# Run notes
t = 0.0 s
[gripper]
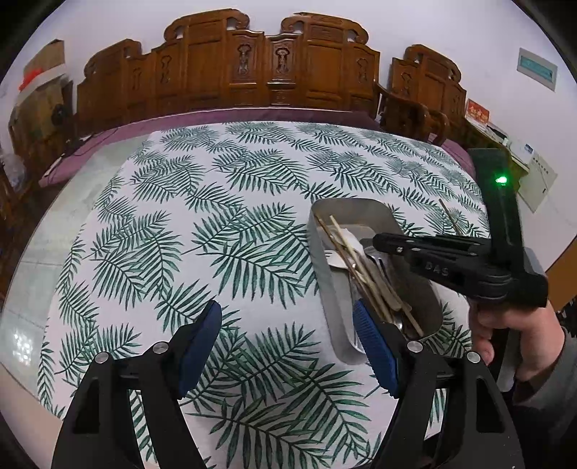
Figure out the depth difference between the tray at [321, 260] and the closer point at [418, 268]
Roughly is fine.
around 11 centimeters
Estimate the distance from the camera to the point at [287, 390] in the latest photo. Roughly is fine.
around 19 centimeters
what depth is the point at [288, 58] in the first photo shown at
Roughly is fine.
around 94 centimeters
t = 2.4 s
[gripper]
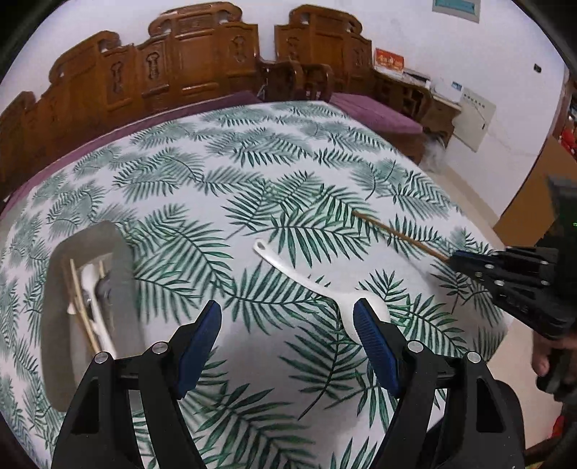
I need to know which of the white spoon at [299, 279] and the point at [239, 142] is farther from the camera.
the point at [239, 142]
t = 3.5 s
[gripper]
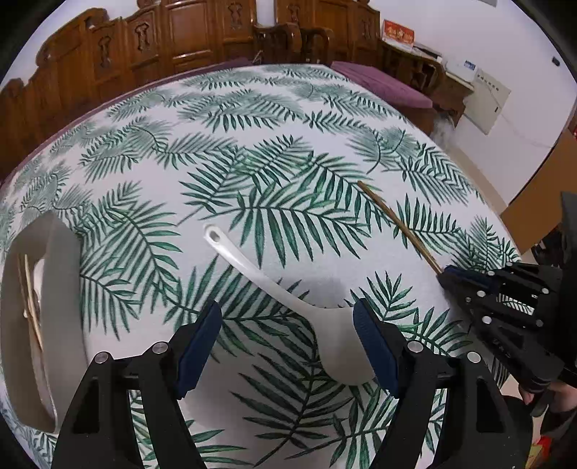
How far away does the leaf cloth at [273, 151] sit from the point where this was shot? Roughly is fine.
around 25 centimeters
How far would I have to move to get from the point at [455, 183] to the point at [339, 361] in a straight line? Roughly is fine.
around 31 centimeters
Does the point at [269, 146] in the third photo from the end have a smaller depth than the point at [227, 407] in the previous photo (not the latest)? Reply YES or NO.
NO
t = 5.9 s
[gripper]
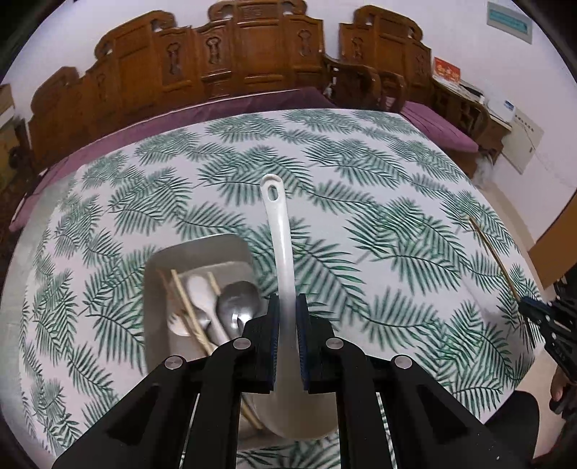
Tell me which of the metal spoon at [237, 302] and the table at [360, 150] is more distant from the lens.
the table
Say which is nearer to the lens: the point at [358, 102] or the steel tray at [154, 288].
the steel tray at [154, 288]
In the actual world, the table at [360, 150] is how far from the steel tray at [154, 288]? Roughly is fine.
around 45 centimeters
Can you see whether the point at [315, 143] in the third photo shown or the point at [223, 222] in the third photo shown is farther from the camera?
the point at [315, 143] in the third photo shown
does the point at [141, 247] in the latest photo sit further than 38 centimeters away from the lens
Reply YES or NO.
NO
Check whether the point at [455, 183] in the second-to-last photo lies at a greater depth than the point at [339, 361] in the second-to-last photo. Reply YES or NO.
YES
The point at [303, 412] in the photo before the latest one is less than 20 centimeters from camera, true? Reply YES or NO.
YES
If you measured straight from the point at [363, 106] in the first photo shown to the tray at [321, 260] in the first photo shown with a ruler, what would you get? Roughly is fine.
around 131 centimeters
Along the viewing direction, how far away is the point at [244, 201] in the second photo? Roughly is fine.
around 30 centimeters
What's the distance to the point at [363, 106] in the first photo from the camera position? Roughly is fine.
around 113 centimeters
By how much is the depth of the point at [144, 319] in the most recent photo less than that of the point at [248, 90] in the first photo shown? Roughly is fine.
86 centimeters
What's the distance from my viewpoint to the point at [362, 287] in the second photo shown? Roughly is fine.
around 23 centimeters
